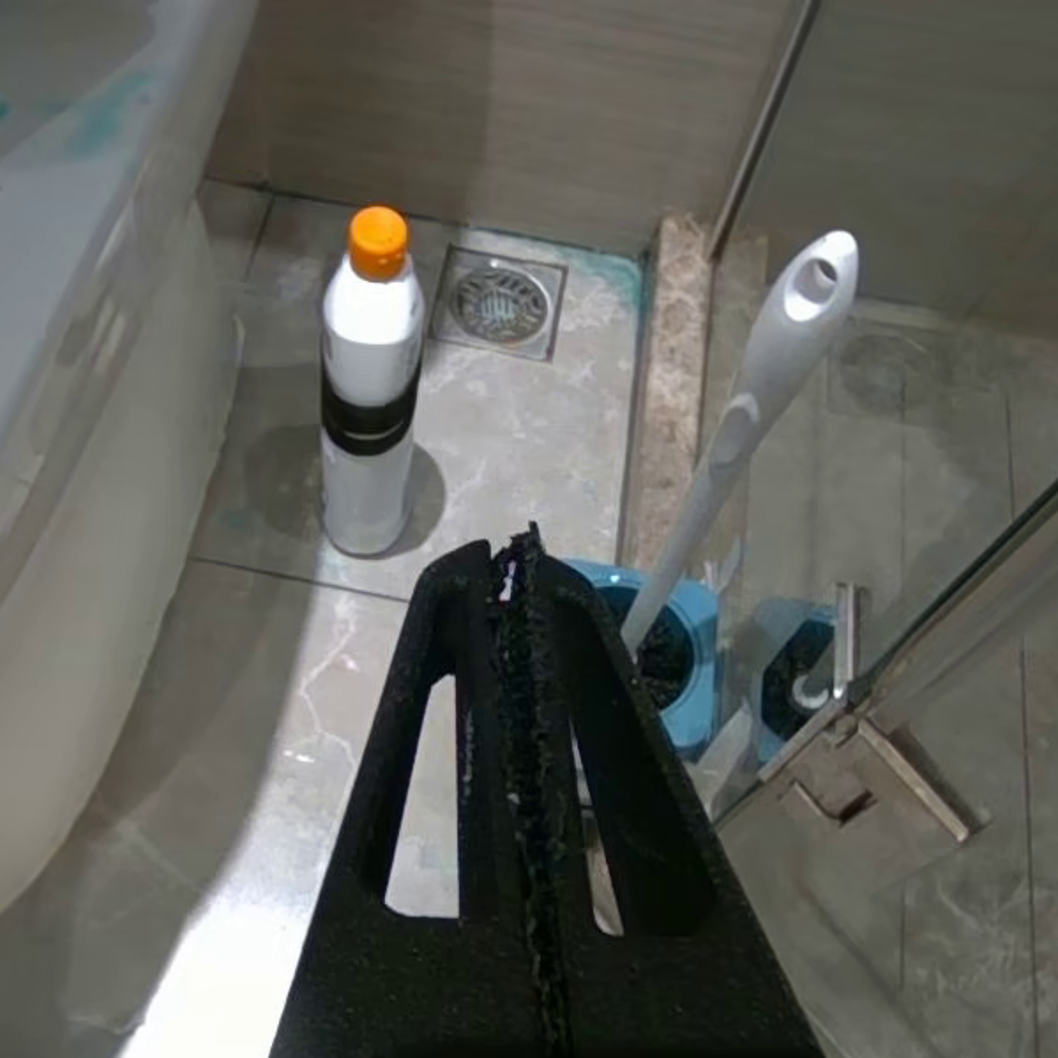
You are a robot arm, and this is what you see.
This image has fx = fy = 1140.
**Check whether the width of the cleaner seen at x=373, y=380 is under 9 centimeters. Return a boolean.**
true

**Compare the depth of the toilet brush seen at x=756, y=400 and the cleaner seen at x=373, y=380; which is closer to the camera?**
the toilet brush

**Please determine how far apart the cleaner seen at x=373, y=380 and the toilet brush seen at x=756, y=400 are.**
28.0 centimeters

